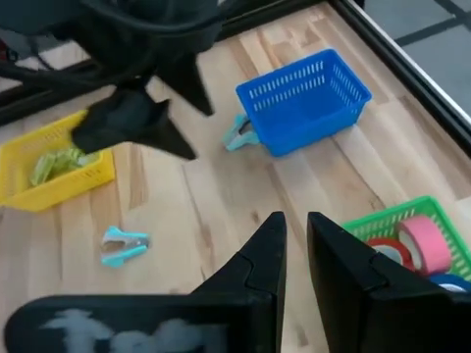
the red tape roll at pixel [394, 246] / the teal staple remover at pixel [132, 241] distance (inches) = 13
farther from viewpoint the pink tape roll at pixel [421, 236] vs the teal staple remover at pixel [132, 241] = teal staple remover
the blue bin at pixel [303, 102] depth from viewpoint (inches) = 19
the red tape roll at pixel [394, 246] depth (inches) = 13
